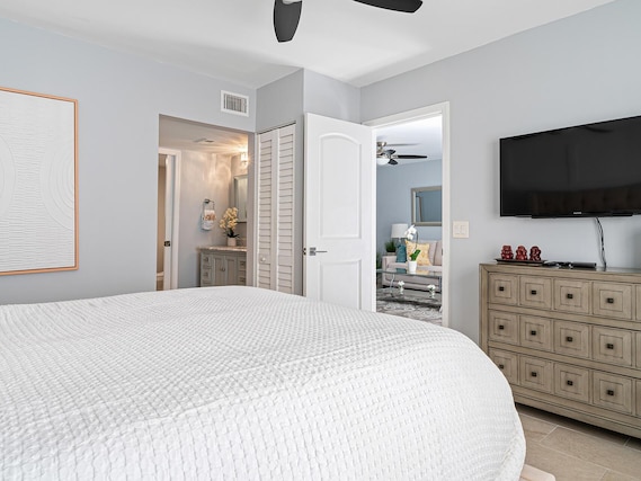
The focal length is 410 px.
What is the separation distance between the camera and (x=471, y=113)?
321 centimetres

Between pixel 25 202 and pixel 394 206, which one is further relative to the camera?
pixel 394 206

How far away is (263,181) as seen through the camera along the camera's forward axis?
405 centimetres

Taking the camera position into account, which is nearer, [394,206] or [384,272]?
[384,272]

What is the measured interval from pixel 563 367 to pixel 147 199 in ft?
10.6

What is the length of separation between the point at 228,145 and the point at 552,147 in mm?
4295

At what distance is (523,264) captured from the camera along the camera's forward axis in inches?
104

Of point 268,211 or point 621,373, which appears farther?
point 268,211

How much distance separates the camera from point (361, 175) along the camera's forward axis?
387 centimetres

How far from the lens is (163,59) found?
3.44m

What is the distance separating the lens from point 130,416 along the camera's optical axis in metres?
0.69

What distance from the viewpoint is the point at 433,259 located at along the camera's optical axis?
7.48 meters

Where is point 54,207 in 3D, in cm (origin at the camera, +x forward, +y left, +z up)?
(294, 192, 24)

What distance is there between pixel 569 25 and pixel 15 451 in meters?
3.43

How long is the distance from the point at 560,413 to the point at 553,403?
61 mm

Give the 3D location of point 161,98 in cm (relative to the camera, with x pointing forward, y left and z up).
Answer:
(351, 136, 122)

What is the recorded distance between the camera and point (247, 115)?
160 inches

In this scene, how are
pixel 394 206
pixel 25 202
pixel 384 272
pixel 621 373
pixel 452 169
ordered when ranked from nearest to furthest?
pixel 621 373, pixel 25 202, pixel 452 169, pixel 384 272, pixel 394 206

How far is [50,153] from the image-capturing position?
2921 millimetres

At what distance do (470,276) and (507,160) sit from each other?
2.97 ft

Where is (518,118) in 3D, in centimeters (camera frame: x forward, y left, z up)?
(295, -141, 87)

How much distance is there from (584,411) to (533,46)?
2377 millimetres

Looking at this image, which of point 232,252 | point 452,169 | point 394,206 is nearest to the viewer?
point 452,169
